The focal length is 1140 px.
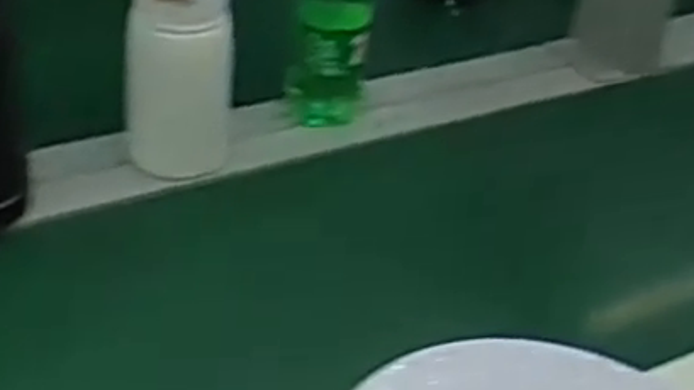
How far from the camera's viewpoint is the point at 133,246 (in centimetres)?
100.5

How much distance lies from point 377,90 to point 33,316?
36.6 centimetres

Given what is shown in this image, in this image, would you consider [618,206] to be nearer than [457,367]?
No

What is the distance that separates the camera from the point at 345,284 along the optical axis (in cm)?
96.5

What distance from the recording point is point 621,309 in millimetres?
859

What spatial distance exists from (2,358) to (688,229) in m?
0.599

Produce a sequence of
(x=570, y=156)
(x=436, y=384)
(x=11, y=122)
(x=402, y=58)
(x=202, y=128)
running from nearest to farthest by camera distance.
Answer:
1. (x=436, y=384)
2. (x=11, y=122)
3. (x=202, y=128)
4. (x=570, y=156)
5. (x=402, y=58)

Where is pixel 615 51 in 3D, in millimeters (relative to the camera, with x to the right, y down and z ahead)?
(261, -139, 1116)

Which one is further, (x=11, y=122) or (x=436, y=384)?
(x=11, y=122)

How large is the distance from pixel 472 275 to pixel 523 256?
44mm

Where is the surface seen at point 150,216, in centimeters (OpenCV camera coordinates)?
(-17.4, 1.9, 100.3)

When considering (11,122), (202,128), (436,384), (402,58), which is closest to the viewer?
(436,384)

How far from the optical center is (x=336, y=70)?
911mm

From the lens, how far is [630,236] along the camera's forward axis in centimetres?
88.8

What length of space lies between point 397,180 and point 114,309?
0.278 metres

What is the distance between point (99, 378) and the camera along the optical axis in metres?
1.005

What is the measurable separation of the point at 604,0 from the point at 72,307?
1.886ft

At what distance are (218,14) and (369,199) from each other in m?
0.240

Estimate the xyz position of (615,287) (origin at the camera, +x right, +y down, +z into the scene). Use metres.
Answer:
(0.208, 0.072, 0.883)

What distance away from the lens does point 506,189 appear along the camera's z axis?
937mm

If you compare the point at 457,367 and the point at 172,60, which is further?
the point at 172,60

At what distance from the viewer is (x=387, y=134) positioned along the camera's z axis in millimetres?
958

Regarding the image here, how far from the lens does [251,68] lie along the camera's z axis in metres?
1.249
